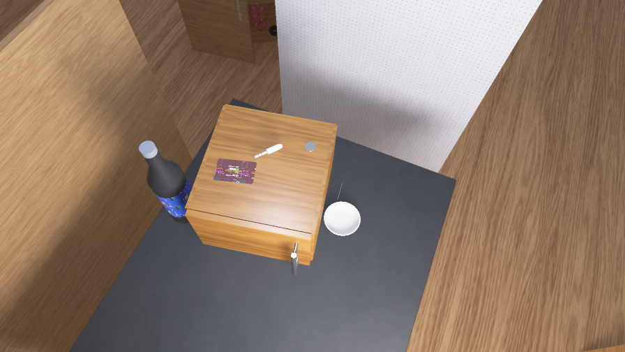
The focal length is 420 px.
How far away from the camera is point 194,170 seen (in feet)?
3.68

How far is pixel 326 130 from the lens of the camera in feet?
3.17

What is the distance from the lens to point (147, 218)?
64.31 inches

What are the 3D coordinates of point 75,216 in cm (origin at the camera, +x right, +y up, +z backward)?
(-69.7, -11.8, -123.3)

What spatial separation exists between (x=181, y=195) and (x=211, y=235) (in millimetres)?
112

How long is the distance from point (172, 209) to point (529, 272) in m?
1.64

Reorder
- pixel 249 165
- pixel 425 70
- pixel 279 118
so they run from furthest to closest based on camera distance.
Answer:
pixel 425 70, pixel 279 118, pixel 249 165

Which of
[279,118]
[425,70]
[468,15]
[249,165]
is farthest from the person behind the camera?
[425,70]

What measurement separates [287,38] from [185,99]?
1.09m

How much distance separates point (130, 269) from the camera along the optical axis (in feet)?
3.27

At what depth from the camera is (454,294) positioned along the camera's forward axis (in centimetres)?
184.6

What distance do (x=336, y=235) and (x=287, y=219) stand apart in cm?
22.4

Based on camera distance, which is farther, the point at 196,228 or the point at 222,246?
the point at 222,246

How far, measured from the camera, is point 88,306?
147.1cm

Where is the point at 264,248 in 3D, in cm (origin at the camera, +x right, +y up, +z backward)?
(-11.1, -16.5, -95.6)

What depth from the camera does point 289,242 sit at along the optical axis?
0.88 metres

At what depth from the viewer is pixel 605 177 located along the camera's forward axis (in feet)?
7.01

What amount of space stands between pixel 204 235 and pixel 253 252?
0.407 feet

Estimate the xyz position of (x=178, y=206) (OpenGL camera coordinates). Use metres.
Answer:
(-0.308, -0.070, -0.965)

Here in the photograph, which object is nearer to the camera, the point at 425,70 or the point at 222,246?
the point at 222,246

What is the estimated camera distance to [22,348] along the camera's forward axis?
1224 mm

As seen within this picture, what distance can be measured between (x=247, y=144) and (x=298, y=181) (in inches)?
5.89

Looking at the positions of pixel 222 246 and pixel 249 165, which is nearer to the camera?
pixel 249 165
